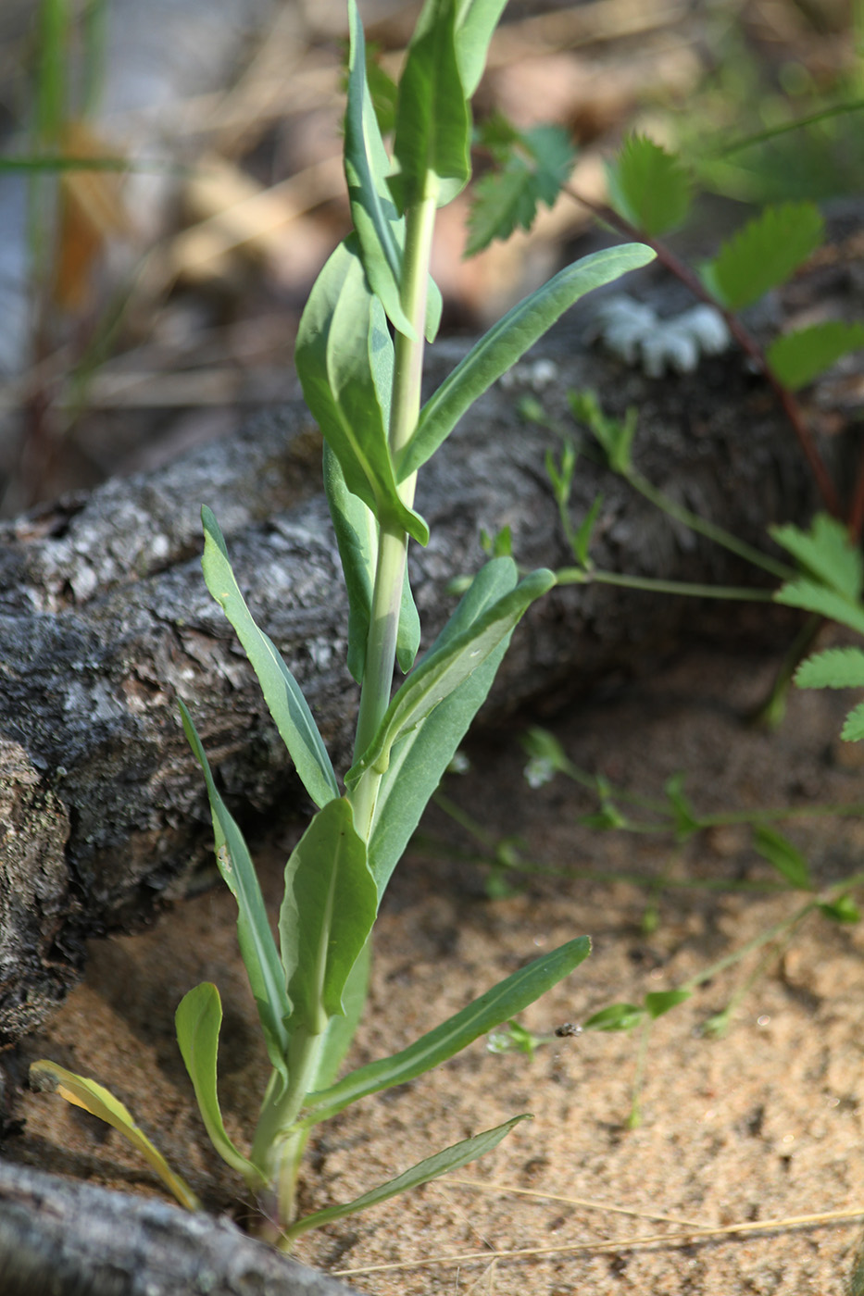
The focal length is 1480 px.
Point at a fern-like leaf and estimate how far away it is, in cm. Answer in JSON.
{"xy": [518, 180], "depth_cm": 29.5}
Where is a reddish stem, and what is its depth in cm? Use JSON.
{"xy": [746, 349], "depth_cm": 32.4}
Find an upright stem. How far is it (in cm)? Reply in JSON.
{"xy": [389, 529], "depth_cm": 21.2}
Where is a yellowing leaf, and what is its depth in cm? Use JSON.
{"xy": [110, 1117], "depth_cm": 22.5}
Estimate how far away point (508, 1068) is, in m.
0.270
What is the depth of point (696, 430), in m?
0.341
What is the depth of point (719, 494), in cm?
34.5
